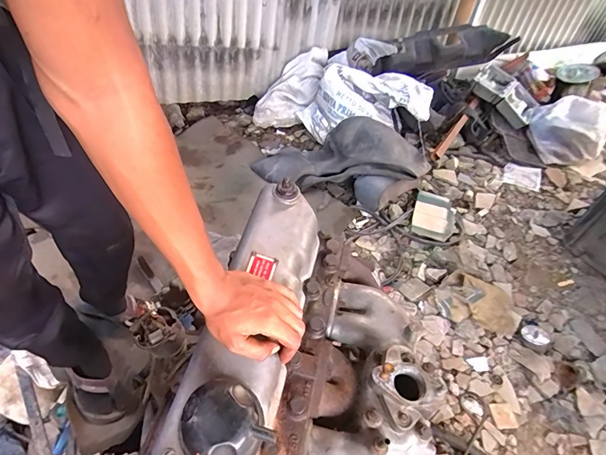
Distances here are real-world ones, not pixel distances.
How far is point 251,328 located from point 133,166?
0.213m

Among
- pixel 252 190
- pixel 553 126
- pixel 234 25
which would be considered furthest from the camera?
pixel 553 126

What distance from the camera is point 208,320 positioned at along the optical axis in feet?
1.333

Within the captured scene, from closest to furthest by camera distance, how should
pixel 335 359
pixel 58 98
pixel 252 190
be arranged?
pixel 58 98 → pixel 335 359 → pixel 252 190

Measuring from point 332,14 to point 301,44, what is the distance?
0.647ft

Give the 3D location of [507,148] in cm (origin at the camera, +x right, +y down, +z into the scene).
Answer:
(94.0, -36.5, 180.7)

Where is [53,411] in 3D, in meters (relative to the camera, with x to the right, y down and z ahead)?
(-0.659, 0.485, 0.893)

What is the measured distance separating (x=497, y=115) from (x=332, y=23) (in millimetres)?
921

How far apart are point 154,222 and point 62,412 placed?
0.918 metres

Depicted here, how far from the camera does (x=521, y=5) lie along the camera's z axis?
2.275 meters

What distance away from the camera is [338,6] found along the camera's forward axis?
1.805 metres

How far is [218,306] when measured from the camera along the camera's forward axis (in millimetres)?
396

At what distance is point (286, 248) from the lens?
19.94 inches

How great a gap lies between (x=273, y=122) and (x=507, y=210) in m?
1.108

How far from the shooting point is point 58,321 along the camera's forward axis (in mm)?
729

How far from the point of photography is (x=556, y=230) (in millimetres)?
1508

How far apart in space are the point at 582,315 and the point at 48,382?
1.623 metres

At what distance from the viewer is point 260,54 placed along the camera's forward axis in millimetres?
1819

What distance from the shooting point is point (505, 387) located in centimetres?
108.5

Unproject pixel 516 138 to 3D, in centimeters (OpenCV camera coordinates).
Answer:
(100.5, -42.5, 185.4)

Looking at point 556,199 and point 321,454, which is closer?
point 321,454

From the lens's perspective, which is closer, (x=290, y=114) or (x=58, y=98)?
(x=58, y=98)

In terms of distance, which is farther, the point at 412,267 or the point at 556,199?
the point at 556,199
